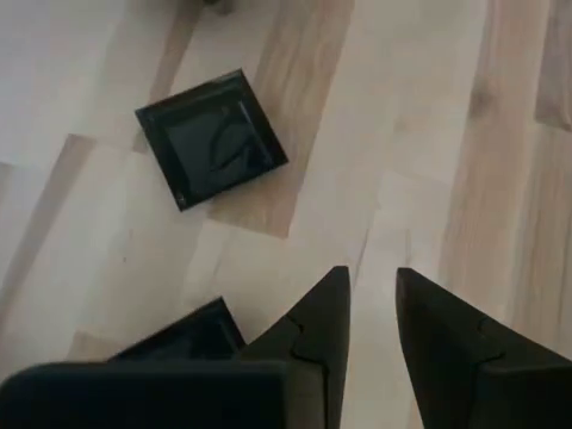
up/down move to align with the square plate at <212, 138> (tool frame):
Up 2.1 cm
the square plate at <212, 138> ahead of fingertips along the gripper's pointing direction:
12.0 cm
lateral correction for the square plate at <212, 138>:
Left
